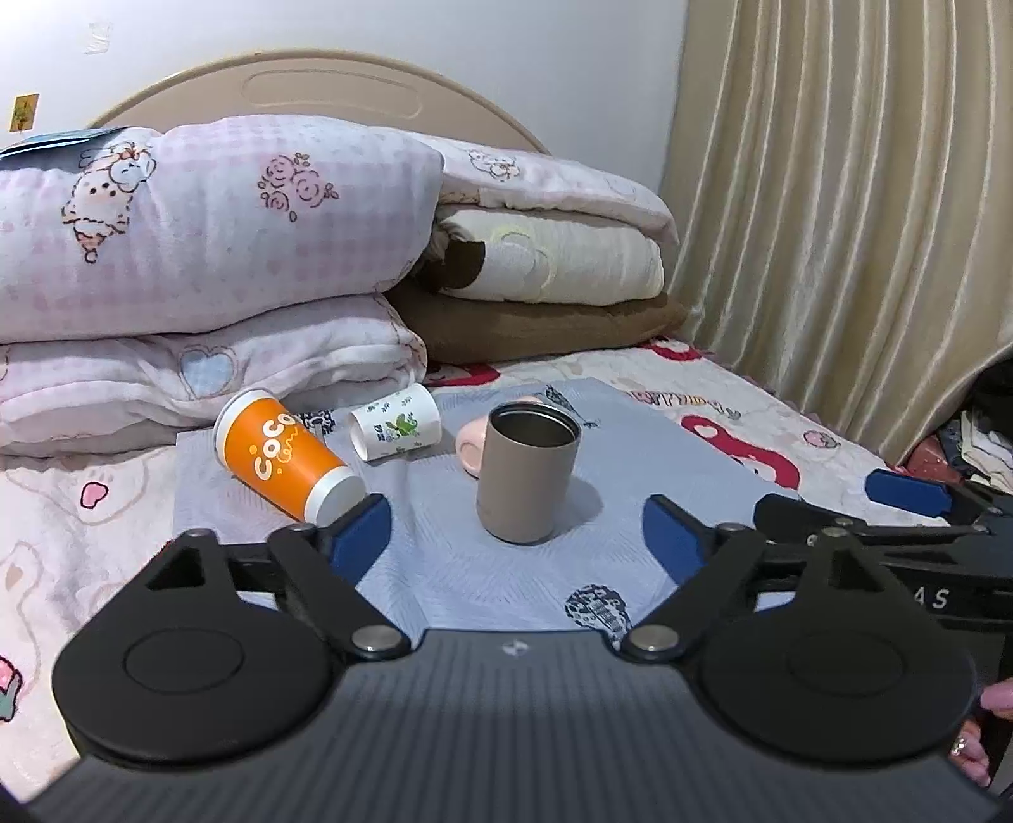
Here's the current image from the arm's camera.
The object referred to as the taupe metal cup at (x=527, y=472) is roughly 12.1 cm long.
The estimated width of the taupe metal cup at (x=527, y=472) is 7.2 cm.
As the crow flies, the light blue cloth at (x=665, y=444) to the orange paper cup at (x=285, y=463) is 45.3 cm.
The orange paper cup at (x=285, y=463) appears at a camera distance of 34.0 cm.
